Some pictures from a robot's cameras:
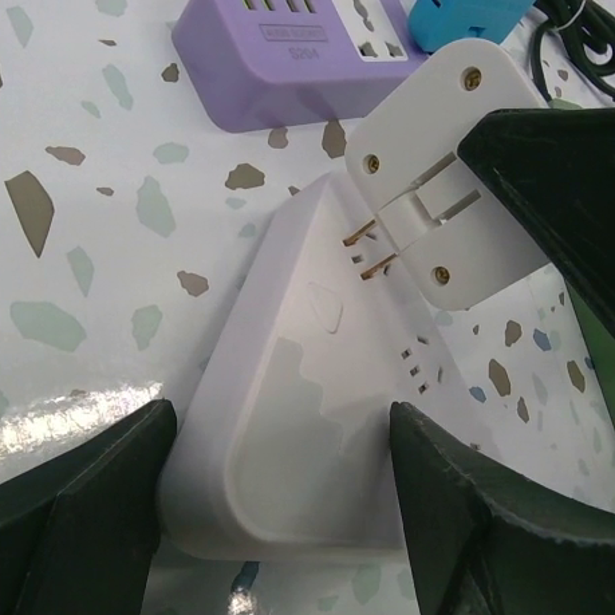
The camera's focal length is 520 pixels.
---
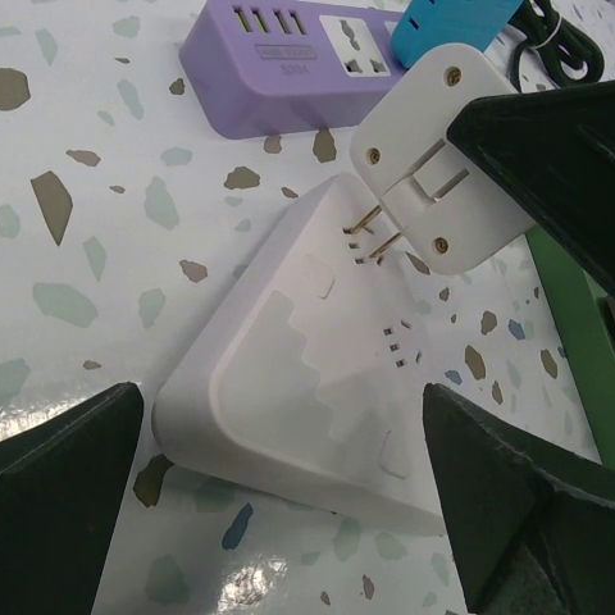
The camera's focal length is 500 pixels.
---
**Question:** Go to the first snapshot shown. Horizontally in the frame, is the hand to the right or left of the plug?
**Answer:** left

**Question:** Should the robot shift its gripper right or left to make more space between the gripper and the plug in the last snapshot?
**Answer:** left

